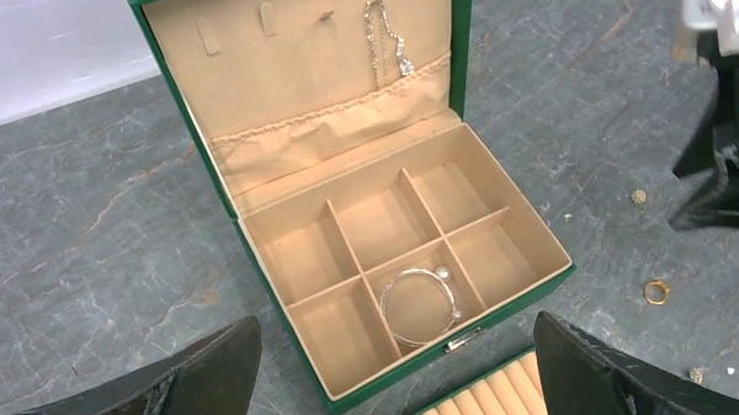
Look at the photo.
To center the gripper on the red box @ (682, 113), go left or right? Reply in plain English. I can't spot any red box.
Lateral shift needed to align the end effector with the green box @ (461, 43), in mm? Reply in plain English. Looks like 52 mm right.
